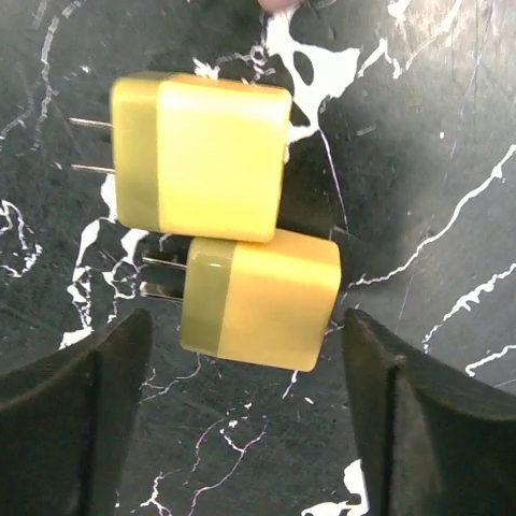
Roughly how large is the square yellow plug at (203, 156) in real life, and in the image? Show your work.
Real size ≈ 4.4 cm
Edge pixels: (113, 146), (283, 166)
Size in the image = sqrt((283 - 113)^2 + (166 - 146)^2) = 171 px
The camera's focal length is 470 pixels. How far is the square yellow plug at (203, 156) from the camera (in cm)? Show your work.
Distance = focal length * real size / size in the image = 470 * 4.4 / 171 = 12.1 cm
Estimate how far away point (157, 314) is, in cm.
17.8
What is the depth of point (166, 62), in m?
0.135
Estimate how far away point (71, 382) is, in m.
0.088
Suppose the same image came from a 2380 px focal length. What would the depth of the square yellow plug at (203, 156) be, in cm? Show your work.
Distance = focal length * real size / size in the image = 2380 * 4.4 / 171 = 61.2 cm
